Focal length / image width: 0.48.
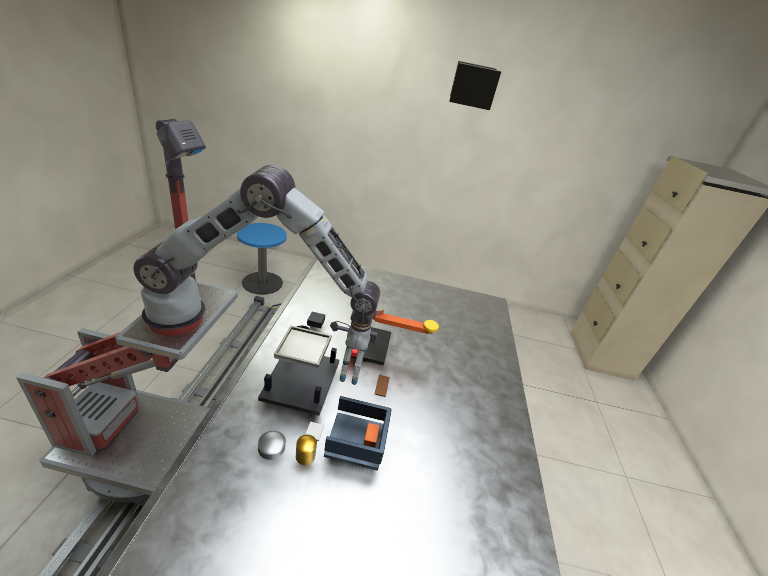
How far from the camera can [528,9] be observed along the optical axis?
2361mm

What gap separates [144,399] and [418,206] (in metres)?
2.287

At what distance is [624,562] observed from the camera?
1.792 m

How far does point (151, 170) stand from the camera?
335.4 centimetres

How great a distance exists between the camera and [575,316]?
11.327 ft

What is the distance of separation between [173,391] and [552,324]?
2.922 m

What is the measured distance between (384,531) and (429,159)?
2.560 meters

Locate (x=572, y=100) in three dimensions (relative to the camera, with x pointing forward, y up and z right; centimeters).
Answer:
(257.7, 126.5, 127.1)

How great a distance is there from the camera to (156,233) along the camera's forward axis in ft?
11.414

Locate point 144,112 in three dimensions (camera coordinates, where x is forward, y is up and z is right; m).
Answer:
(3.089, 1.419, -1.936)

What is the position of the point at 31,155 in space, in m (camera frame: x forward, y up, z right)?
(2.362, 0.819, -2.179)

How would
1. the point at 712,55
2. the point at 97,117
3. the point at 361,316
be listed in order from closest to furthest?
1. the point at 361,316
2. the point at 712,55
3. the point at 97,117

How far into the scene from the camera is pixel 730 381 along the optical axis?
7.307ft

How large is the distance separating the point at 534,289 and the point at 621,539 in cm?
193.9

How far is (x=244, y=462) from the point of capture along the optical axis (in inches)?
41.01

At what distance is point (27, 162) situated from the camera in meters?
2.348

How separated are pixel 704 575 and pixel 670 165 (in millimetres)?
2247

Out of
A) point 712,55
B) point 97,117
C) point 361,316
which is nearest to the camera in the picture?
point 361,316

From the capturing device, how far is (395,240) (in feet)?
10.949

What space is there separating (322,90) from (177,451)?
2.474 m

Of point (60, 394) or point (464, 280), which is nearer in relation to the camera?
point (60, 394)

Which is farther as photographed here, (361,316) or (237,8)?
(237,8)

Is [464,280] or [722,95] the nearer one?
[722,95]
